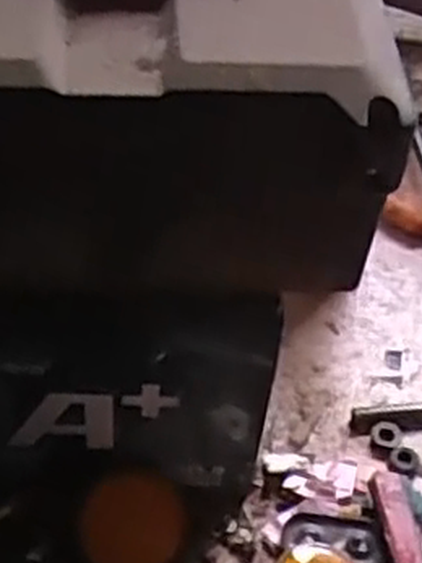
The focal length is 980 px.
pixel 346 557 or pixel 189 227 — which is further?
pixel 346 557

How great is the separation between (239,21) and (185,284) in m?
0.110

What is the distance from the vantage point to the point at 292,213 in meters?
0.365

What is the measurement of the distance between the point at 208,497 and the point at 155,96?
25.8cm

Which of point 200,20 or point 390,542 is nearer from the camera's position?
point 200,20

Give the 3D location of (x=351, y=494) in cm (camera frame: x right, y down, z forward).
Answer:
(7.5, 11.4, 53.2)

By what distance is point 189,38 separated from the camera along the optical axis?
33.2 cm

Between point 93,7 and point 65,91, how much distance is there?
4.9 cm

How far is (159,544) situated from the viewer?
49.0 centimetres

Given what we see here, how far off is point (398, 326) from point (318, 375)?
6.8 centimetres

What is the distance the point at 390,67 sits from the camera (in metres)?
0.337

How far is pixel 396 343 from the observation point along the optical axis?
2.014 ft

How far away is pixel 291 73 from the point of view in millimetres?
327

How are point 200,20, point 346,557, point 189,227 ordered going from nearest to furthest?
point 200,20
point 189,227
point 346,557

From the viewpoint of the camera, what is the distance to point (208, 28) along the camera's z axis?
1.099ft

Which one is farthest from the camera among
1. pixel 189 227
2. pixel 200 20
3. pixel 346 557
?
pixel 346 557

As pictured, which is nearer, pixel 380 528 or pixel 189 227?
pixel 189 227

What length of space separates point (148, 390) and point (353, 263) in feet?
0.390

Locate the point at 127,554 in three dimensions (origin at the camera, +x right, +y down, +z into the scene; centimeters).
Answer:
(-4.1, 13.4, 48.8)

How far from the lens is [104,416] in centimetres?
46.3

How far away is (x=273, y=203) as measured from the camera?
0.361 m

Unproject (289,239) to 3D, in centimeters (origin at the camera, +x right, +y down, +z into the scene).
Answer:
(3.0, -1.6, 37.5)

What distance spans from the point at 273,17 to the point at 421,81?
47.8cm
